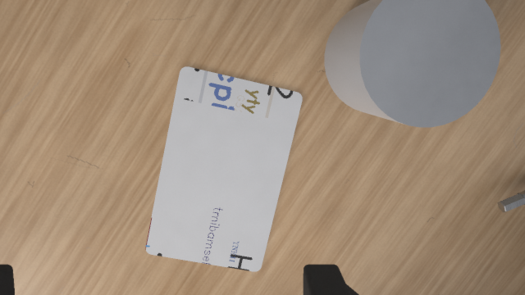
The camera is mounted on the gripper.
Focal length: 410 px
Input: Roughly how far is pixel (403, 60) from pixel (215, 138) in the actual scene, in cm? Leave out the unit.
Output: 8.4
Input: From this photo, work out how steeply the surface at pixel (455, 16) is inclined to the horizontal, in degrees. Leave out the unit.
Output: 0
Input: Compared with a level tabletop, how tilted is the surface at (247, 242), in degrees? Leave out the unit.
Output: 0
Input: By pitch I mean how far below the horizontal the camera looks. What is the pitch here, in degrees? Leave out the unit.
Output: 78
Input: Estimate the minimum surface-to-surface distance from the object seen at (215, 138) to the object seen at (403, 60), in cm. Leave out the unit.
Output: 1.3
